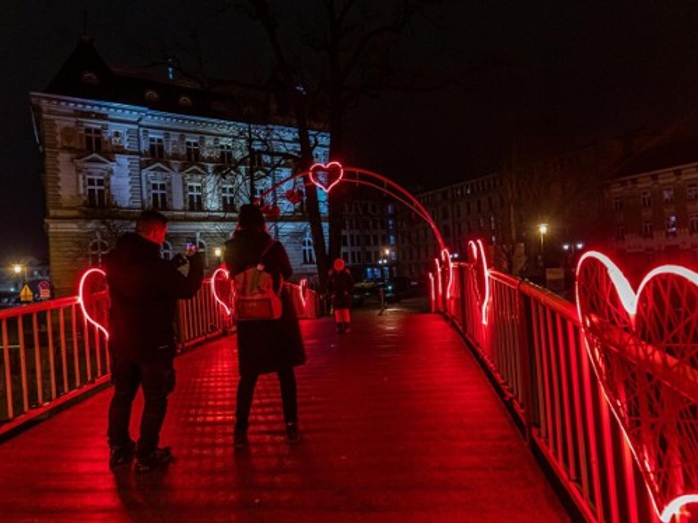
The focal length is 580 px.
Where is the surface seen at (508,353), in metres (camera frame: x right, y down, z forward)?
(1.36, 0.78, 4.96)

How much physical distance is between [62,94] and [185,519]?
4583 cm

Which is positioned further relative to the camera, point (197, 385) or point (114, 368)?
point (197, 385)

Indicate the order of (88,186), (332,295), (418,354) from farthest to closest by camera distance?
(88,186) → (332,295) → (418,354)

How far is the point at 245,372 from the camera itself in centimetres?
423

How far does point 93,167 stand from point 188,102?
441 inches

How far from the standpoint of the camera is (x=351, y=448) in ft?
13.5

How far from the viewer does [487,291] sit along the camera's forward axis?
585 centimetres

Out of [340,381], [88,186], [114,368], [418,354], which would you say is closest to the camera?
[114,368]

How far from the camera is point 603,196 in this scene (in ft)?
189

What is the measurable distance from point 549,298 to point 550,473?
3.99 feet

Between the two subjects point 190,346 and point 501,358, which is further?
point 190,346

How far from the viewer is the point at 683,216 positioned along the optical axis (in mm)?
50759

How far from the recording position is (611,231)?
56959 mm

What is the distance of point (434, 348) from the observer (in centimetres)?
802

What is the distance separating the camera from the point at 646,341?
186 cm

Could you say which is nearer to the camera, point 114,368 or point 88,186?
point 114,368

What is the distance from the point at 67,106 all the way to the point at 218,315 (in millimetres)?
38864

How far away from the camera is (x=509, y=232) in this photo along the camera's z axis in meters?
30.0

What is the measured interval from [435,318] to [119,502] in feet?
30.0

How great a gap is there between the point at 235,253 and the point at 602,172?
2371 inches

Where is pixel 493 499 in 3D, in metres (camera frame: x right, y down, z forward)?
(0.80, 1.32, 3.21)

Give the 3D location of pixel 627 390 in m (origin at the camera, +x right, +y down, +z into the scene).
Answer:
(0.98, 0.46, 2.06)
